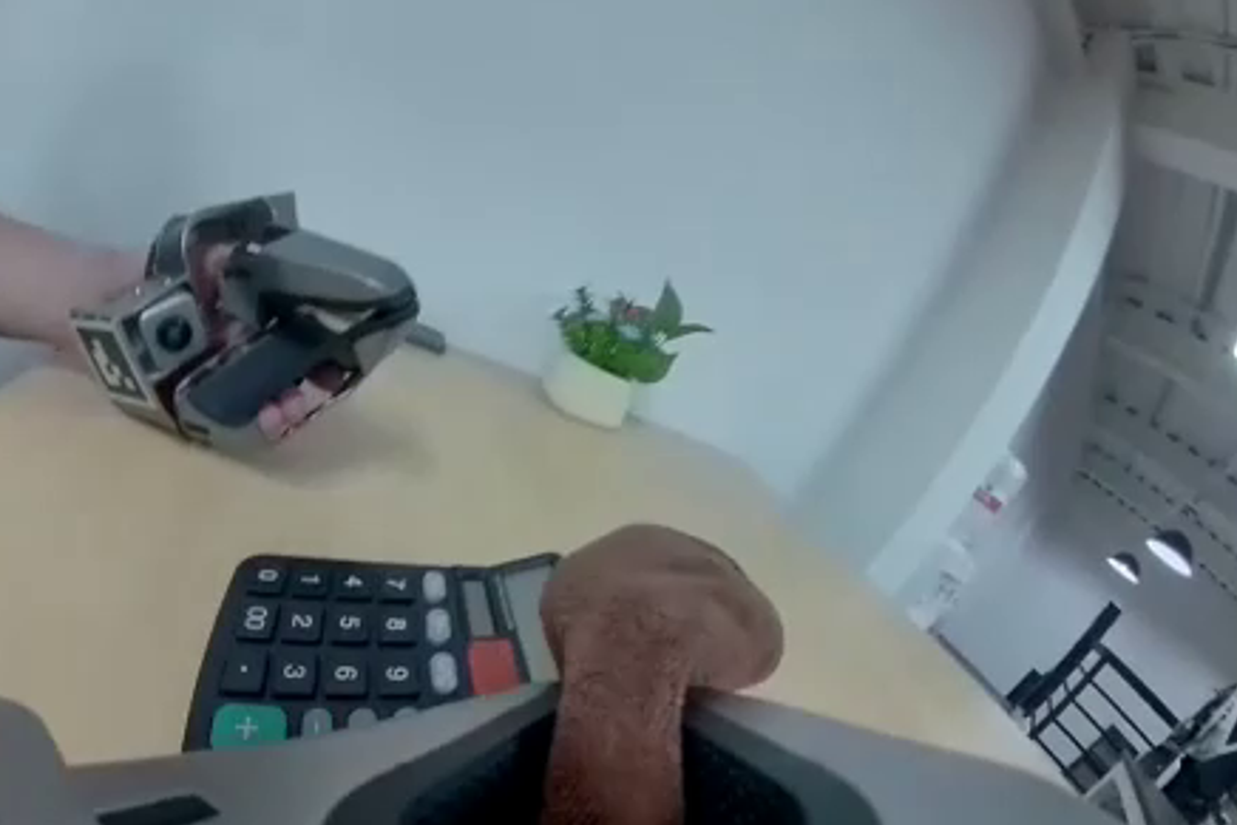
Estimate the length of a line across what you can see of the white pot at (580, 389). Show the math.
Actual size ≈ 12.5 cm
Opposite edges: (549, 374), (628, 412)
Size in pixels = √((628 − 549)² + (412 − 374)²) = 88 px
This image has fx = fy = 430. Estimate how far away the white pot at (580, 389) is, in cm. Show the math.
Distance = focal length × actual size / size in pixels = 430 × 12.5 / 88 = 61.1 cm
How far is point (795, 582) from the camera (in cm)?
48.5
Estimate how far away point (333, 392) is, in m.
0.198
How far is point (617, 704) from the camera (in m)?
0.083
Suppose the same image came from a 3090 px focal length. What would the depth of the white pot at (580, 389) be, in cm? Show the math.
Distance = focal length × actual size / size in pixels = 3090 × 12.5 / 88 = 438.9 cm
